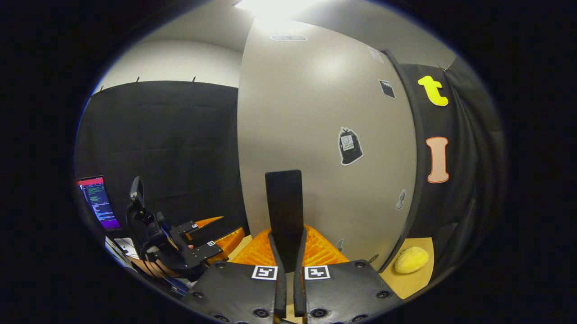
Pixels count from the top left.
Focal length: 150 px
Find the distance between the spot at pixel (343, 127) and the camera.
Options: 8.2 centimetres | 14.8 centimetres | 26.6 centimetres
14.8 centimetres
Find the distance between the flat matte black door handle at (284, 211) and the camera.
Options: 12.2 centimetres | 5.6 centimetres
12.2 centimetres
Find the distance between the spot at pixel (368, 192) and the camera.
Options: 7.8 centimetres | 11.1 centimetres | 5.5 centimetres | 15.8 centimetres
15.8 centimetres
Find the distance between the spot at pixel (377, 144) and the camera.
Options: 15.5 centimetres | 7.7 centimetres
15.5 centimetres
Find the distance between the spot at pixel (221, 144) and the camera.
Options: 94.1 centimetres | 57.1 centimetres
94.1 centimetres
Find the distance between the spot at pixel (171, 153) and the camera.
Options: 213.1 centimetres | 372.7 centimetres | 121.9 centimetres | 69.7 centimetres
69.7 centimetres
